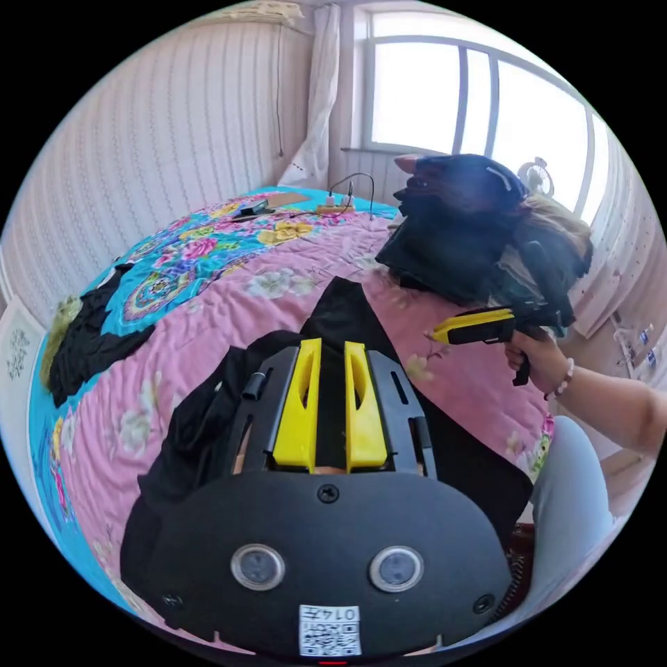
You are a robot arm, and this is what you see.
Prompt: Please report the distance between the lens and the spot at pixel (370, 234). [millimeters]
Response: 758mm

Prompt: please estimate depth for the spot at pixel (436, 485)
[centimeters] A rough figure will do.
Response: 5cm

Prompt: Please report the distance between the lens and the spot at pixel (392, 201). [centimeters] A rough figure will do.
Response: 157cm

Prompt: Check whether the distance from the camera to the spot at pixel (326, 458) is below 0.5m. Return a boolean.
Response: true

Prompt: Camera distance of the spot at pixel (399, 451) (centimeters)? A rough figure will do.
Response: 6cm

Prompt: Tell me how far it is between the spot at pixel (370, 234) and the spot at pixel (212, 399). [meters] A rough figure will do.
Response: 0.81m

